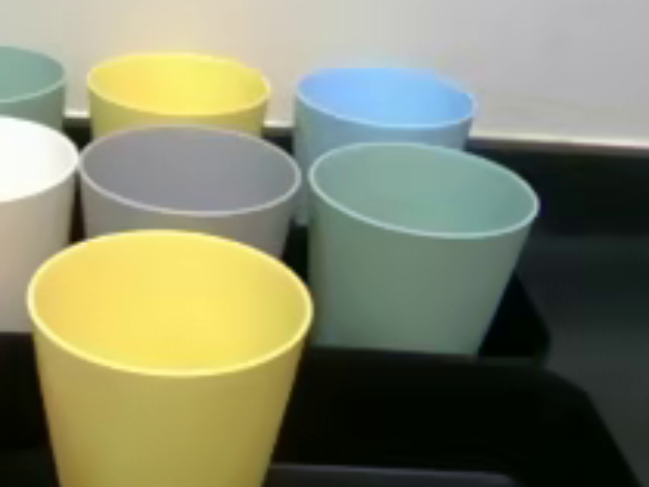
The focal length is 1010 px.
Does the spot at 324,485 appear closer to the camera than the spot at 625,26 in this picture? Return a boolean.

true

Give the depth of the spot at 563,141 relative to the camera. In centimetres, please. A rough figure will do. Number only.

55

Tell me the distance between the camera and the spot at 513,10. In centimetres, please. A rough figure will do. Number only.

51

Estimate depth: the spot at 591,116. In centimetres, please. A rough figure will do. Number only.

54

